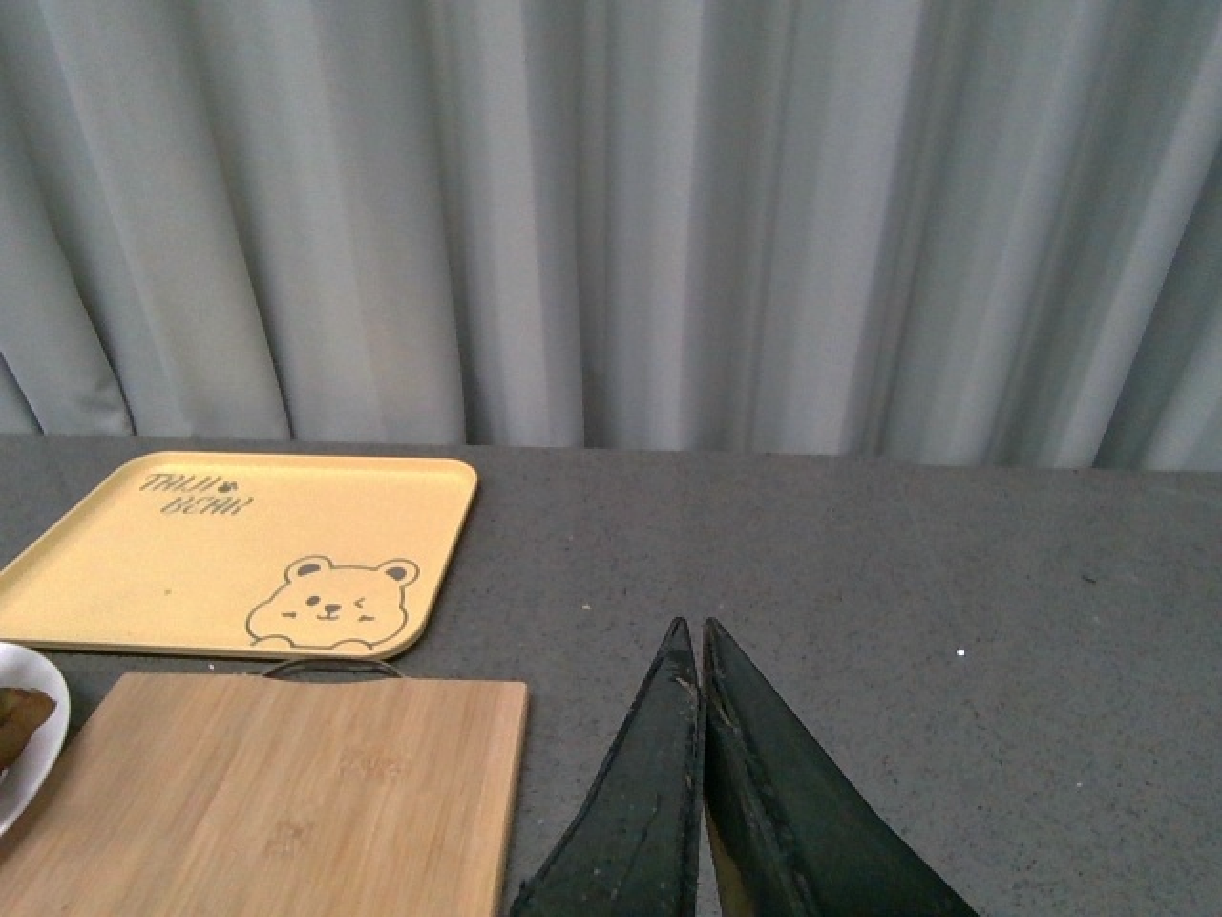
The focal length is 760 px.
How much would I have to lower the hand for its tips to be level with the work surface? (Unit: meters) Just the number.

0.276

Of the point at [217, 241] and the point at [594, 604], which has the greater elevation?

point at [217, 241]

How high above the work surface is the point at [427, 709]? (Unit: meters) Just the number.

0.015

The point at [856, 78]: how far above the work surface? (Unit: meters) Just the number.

0.304

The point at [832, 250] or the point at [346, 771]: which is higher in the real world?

point at [832, 250]

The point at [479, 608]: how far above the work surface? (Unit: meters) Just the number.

0.000

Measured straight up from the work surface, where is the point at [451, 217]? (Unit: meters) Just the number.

0.199

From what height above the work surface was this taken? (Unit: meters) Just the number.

0.348

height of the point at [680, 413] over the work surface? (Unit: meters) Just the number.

0.035

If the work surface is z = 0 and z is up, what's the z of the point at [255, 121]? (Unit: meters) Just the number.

0.276

